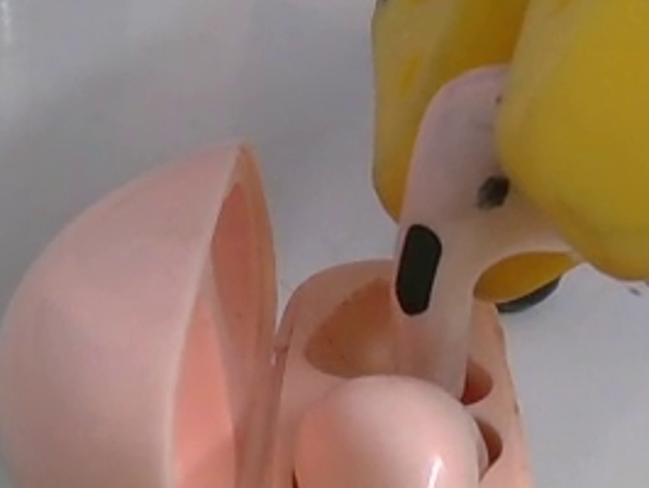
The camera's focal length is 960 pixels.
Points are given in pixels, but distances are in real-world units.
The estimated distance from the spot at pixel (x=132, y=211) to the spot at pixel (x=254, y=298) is 0.6 in.
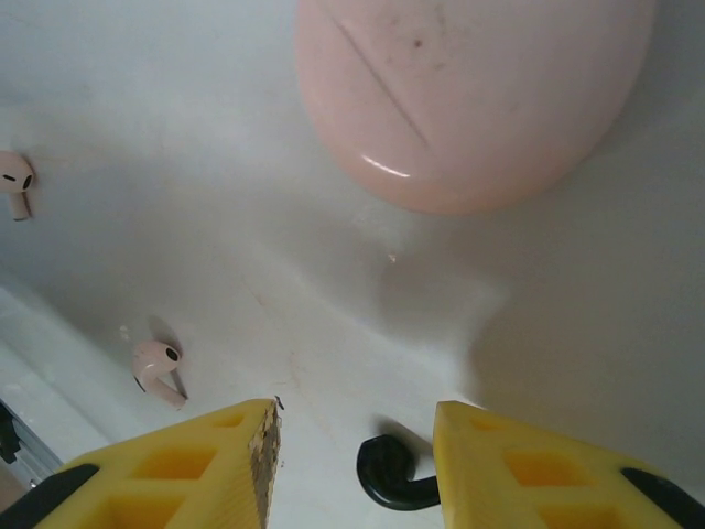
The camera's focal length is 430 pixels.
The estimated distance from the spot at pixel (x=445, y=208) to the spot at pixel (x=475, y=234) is 0.7 in.
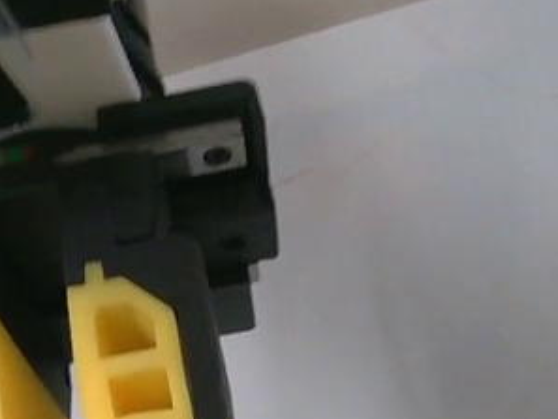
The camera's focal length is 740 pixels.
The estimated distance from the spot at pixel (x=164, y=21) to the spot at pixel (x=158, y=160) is 23.4 in.
